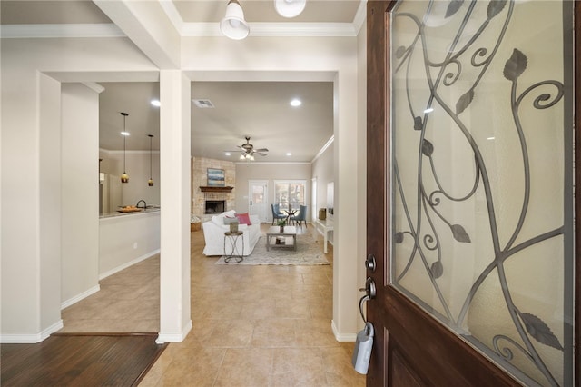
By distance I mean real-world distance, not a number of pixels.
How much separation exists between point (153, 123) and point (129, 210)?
6.14 feet

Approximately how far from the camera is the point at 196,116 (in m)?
4.17

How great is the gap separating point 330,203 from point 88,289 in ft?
18.0

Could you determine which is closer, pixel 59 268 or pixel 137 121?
pixel 59 268

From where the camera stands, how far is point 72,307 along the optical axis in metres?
2.58

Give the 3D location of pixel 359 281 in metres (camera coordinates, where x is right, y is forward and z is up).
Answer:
(0.61, 1.95, -0.78)

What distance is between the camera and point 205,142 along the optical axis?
6.13m

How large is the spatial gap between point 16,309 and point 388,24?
3470 mm

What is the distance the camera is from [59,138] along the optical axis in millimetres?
2119

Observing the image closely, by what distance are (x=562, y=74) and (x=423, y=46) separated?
0.45 metres

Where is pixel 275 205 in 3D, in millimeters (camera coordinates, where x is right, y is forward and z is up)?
(-632, 9289, -517)

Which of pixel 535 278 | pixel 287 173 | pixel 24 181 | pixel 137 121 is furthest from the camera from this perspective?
pixel 287 173

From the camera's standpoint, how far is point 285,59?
1.97 metres

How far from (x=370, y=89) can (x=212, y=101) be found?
3104 millimetres

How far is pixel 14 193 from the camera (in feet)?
6.34

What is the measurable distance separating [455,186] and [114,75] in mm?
2682

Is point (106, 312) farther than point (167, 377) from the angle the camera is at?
Yes

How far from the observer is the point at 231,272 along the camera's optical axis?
12.1 ft

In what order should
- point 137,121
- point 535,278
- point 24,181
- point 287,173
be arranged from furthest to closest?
point 287,173
point 137,121
point 24,181
point 535,278

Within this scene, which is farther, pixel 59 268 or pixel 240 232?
pixel 240 232

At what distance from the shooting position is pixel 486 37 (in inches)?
22.3

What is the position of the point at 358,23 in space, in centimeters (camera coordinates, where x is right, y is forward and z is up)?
(58, 187, 145)

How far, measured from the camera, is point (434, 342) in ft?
2.06
